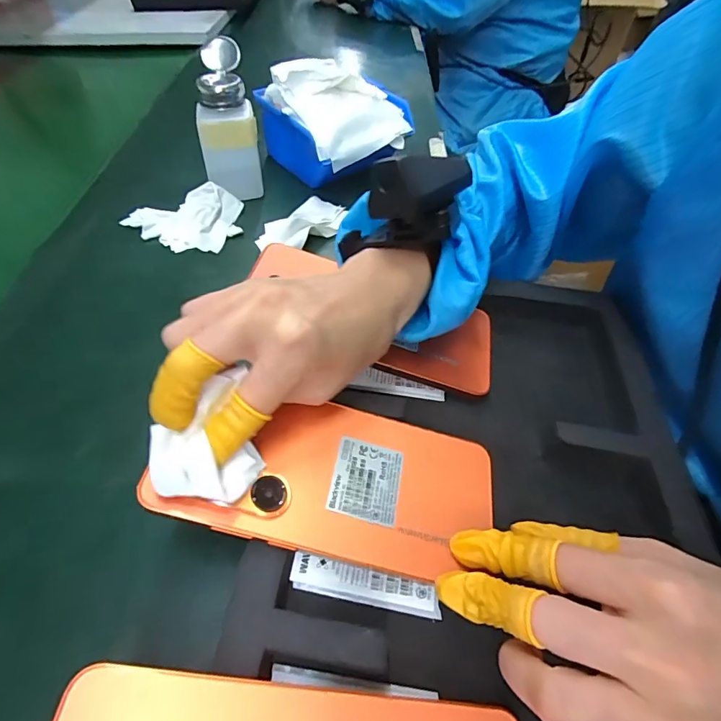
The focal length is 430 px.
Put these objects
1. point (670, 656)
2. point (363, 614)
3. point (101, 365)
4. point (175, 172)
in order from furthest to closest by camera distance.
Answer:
point (175, 172), point (101, 365), point (363, 614), point (670, 656)

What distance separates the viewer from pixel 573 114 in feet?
0.916

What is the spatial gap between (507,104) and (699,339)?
873 millimetres

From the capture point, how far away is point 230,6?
769 millimetres

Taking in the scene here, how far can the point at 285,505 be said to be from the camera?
0.675ft

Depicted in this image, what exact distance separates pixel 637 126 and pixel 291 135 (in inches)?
11.77

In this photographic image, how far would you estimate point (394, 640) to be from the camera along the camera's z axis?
0.666 ft

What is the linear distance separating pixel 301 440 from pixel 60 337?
214mm

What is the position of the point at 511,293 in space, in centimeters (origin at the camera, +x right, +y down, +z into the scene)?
(10.9, -5.0, 31.9)

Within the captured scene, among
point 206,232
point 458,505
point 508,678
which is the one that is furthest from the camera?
point 206,232

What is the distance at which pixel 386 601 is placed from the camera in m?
0.212

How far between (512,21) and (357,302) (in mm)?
896

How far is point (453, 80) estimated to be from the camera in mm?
927

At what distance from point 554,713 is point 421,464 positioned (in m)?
0.112

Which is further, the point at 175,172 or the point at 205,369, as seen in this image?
the point at 175,172

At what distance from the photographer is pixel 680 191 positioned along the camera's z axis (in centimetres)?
23.5

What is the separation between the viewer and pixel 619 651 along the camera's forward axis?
0.497 feet

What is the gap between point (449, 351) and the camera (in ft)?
0.962

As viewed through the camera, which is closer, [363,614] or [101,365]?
[363,614]

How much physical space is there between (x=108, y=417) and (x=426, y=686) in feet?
0.746

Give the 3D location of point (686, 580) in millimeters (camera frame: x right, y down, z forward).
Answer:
(112, 75, 156)

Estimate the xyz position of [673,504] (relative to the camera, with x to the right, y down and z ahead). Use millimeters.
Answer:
(176, 80, 254)
